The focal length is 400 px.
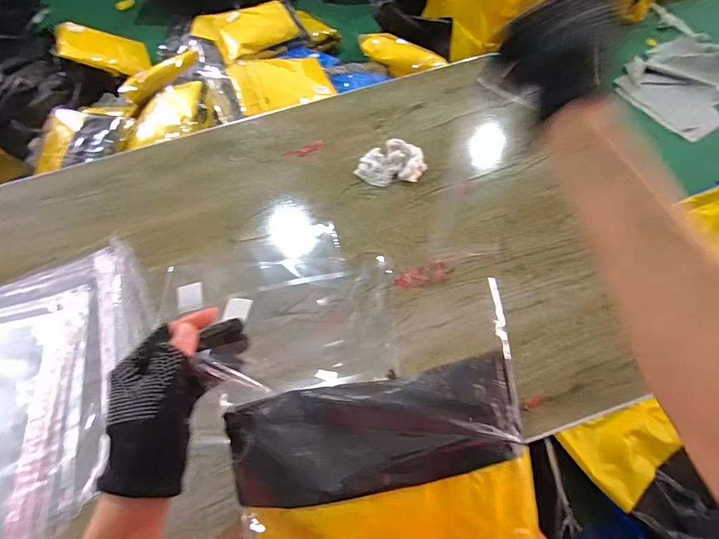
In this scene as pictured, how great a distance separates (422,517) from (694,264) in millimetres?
260

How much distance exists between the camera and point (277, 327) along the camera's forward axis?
1.613ft

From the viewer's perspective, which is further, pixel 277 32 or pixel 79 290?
pixel 277 32

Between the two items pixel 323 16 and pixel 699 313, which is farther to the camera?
pixel 323 16

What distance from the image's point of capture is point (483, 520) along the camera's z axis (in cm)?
32.6

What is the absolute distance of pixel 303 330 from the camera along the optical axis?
49.2 cm

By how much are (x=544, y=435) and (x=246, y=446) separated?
0.296m

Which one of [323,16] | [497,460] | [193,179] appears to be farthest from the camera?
[323,16]

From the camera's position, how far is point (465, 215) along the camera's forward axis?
1.814 feet

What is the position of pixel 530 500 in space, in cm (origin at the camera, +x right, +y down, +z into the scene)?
(14.8, 19.9, 34.6)

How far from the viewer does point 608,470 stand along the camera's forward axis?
0.723 m

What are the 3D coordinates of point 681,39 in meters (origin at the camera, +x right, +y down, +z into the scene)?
(1.061, -0.757, 1.319)

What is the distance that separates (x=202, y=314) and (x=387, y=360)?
8.58 inches

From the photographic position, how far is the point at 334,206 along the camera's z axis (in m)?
0.578

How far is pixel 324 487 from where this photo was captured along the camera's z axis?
1.065 feet

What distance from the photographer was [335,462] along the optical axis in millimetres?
331

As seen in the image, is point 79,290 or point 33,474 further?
point 79,290

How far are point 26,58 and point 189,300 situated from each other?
130.5 cm

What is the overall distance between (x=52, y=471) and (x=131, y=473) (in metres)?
0.280

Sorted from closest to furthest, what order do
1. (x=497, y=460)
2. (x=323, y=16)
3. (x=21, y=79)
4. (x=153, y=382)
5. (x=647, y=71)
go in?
(x=153, y=382)
(x=497, y=460)
(x=21, y=79)
(x=647, y=71)
(x=323, y=16)

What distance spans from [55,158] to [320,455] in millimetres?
1180

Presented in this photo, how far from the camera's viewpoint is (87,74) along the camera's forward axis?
1.301m

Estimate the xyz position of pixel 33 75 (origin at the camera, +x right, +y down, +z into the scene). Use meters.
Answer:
(-0.980, -0.584, 1.204)
